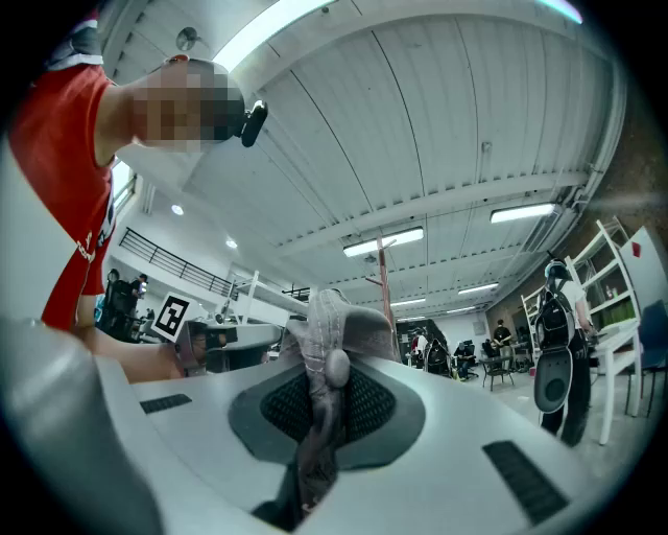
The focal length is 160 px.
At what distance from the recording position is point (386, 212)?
201.8cm

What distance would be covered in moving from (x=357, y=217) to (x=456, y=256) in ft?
8.090

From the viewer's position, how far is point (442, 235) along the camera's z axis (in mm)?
2435

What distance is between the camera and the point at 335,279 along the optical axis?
13.696ft

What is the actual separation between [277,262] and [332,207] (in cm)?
185.4

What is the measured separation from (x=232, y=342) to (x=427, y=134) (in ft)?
6.720

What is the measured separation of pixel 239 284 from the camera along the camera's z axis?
201.9 centimetres

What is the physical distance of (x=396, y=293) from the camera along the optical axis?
15.902 ft

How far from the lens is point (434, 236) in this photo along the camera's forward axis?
2.483 meters

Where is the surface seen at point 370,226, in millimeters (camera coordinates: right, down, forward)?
(492, -630, 2163)

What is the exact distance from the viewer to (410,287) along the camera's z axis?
14.537 ft

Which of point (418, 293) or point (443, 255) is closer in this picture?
point (443, 255)

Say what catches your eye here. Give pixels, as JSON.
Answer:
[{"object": "cloth", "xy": [321, 361]}]

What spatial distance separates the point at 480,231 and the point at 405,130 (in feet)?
7.516

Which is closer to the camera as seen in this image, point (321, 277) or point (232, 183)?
point (232, 183)

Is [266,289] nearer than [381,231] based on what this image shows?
Yes

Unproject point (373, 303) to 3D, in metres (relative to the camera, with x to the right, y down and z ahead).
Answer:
(1.405, 1.228, 5.706)

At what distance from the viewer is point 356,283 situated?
4118mm
